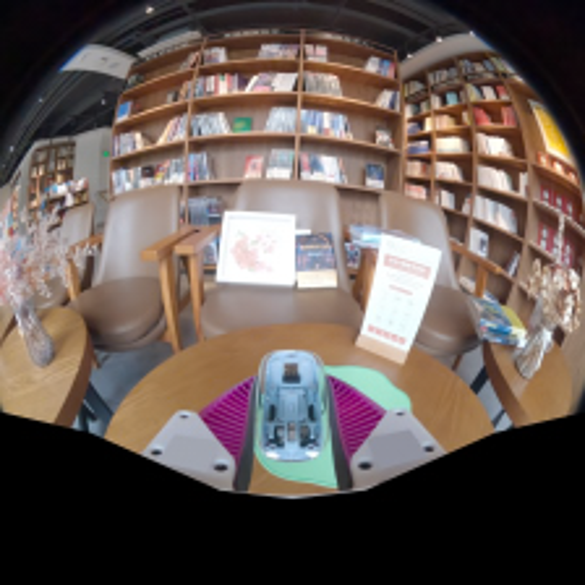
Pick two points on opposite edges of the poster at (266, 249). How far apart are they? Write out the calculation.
Actual span: about 28.6 cm
Edges: (220, 249), (293, 249)
Apparent span = 293 - 220 = 73 px
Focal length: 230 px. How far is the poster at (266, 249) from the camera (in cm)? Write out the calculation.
Depth = focal length * actual span / apparent span = 230 * 28.6 / 73 = 90.1 cm
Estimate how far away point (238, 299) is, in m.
0.75
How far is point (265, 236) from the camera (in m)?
0.88
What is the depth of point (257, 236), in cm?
87.4
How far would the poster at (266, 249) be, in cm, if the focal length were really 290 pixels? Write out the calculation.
Depth = focal length * actual span / apparent span = 290 * 28.6 / 73 = 113.6 cm
